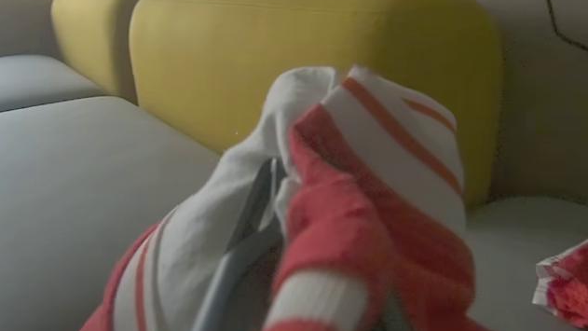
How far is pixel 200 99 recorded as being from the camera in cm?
106.4

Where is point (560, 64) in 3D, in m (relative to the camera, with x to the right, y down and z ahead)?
(0.425, -0.159, 0.710)

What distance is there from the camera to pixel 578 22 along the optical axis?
67.2cm

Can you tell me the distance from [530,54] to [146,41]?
3.275 feet

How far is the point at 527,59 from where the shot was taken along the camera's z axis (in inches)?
29.33

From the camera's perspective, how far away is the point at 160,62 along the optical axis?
1.229 meters

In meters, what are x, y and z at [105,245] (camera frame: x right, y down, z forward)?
(-0.265, 0.112, 0.664)

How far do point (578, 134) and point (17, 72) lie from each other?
188.9 cm

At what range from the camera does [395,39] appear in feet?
2.067

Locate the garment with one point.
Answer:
(373, 167)

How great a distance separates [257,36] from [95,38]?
109.8 centimetres

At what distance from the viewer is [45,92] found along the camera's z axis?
1.479 metres

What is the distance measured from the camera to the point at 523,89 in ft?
2.511

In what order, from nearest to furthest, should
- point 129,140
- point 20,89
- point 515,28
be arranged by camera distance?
point 515,28
point 129,140
point 20,89

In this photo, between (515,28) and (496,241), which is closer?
(496,241)

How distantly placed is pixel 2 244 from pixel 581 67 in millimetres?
909

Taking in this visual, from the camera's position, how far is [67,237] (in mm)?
686
